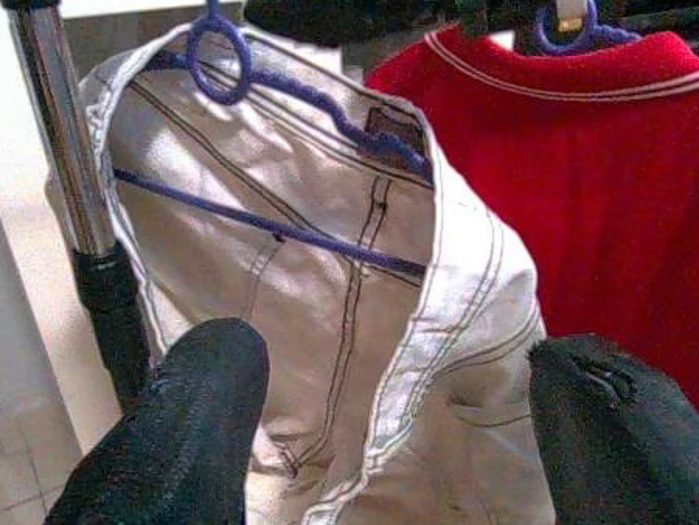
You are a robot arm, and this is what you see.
- Is the point at (650, 163) more distant from the camera than 50 cm? Return JSON.
- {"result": false}
- What depth would a depth sensor at the camera report for the point at (55, 66)? I need it in centimetres. Return JSON.
- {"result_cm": 28.4}
- Does the camera see the point at (653, 460) from a shorter distance than the point at (664, 48)? Return JSON.
- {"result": true}
- So how far away from us is the point at (542, 417) in this picture? I need it in centimetres. Return JSON.
- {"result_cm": 9.6}
- In three-dimensional space, how far apart are the point at (653, 460) and the point at (542, 417)? I need it in centimetres. Return JSON.
- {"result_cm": 3.0}
